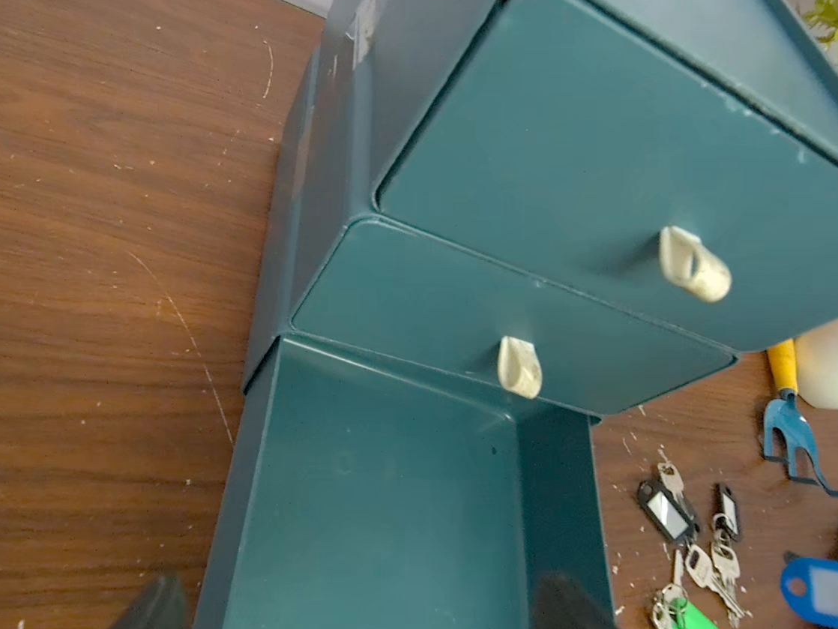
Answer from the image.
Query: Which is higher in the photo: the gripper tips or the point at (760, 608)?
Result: In the photo, the gripper tips appear higher than the point at (760, 608).
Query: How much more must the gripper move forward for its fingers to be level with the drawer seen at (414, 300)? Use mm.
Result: Approximately 108 mm.
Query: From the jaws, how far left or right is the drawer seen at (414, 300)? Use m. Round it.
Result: About 0.02 m to the right.
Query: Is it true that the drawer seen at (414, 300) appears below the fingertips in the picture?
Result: No.
